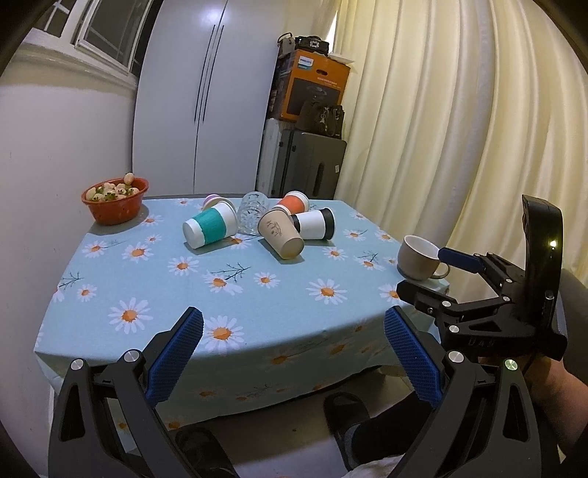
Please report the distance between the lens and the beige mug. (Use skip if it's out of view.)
40.9 cm
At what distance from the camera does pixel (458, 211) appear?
77.8 cm
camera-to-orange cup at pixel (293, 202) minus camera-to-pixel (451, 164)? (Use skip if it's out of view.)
-21.2 cm
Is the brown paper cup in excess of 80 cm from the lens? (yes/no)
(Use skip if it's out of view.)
No
